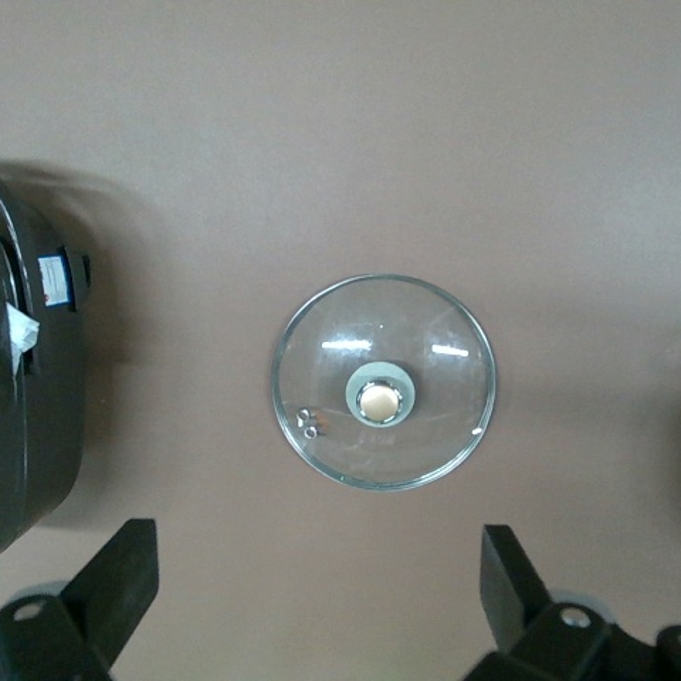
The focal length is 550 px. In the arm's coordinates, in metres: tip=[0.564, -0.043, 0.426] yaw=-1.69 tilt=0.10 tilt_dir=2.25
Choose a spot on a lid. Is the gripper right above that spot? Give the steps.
Lid: at (383, 369)
Where the gripper would land: (373, 341)
Offset right in the image ≈ 0.011 m
Offset up in the image ≈ -0.025 m
Image right, in the arm's axes = (cos(yaw), sin(yaw)) = (cos(-1.69), sin(-1.69)) = (-0.119, -0.993)
Image up, in the arm's axes = (-sin(yaw), cos(yaw)) = (0.993, -0.119)
Move = offset right · image right + offset up · image up = 0.011 · (-0.119, -0.993) + (-0.025) · (0.993, -0.119) = (-0.026, -0.008) m
New position = tip + move = (0.564, -0.043) + (-0.026, -0.008) = (0.538, -0.051) m
Length of the move = √((-0.026)² + (-0.008)²) = 0.027 m
Lined up (within 0.02 m)? 0.027 ≥ 0.02, so no
